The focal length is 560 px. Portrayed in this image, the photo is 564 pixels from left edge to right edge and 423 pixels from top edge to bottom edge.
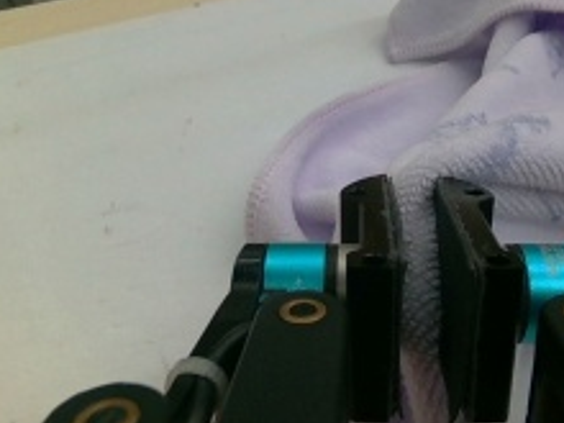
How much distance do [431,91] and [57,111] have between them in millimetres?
164

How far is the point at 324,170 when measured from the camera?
211 mm

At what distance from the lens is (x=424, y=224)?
0.319 ft

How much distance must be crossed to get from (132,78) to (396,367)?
22.4cm

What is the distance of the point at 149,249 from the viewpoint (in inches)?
8.00

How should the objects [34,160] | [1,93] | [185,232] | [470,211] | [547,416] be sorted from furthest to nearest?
[1,93], [34,160], [185,232], [470,211], [547,416]

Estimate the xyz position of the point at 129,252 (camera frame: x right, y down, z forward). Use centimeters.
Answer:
(-5.2, 1.4, 20.3)

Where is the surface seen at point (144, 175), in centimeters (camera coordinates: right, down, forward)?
(-5.3, -1.4, 22.7)

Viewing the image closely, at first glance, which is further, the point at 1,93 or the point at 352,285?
the point at 1,93

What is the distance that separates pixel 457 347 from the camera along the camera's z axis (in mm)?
80

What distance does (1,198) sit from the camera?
0.22 m

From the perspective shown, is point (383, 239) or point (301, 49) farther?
point (301, 49)

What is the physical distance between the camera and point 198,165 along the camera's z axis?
0.23 meters

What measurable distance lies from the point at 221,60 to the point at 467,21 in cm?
11.9

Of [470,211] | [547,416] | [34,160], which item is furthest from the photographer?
[34,160]

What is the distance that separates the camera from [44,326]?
0.610ft

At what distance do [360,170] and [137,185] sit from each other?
86 mm

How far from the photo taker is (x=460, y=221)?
84 millimetres

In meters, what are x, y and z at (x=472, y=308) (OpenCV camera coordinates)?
(0.026, 0.013, 0.073)

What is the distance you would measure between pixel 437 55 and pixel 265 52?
8.5 centimetres

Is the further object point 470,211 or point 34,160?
point 34,160

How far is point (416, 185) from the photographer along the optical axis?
0.10m

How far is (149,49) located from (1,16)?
93mm
